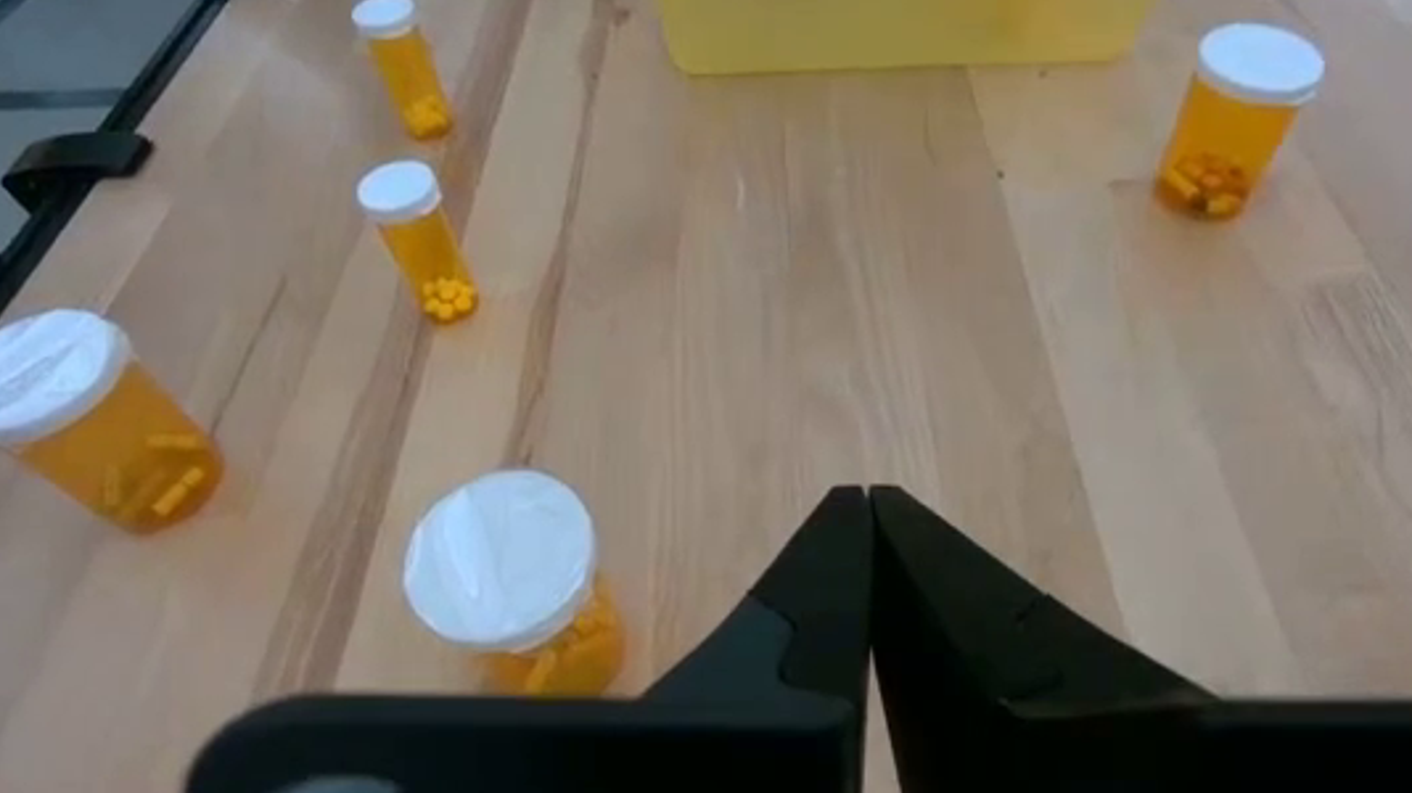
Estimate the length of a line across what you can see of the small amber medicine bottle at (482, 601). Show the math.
True size ~ 3.9 cm
Endpoints: (422, 620), (592, 569)
Size in pixels = sqrt((592 - 422)**2 + (620 - 569)**2) = 177 px
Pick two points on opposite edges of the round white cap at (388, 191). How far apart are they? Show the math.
True size ~ 2.8 cm
Endpoints: (358, 191), (440, 191)
Size in pixels = 440 - 358 = 82 px
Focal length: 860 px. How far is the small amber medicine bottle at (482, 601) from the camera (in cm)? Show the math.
Distance = focal length * true size / size in pixels = 860 * 3.9 / 177 = 18.9 cm
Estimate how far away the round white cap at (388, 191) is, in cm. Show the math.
Distance = focal length * true size / size in pixels = 860 * 2.8 / 82 = 29.4 cm
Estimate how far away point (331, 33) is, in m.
0.476
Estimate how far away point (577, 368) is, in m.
0.320
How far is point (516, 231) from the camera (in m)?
0.369
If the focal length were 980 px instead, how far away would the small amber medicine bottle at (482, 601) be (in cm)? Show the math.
Distance = focal length * true size / size in pixels = 980 * 3.9 / 177 = 21.6 cm
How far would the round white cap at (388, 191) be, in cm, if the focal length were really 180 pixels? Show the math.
Distance = focal length * true size / size in pixels = 180 * 2.8 / 82 = 6.1 cm
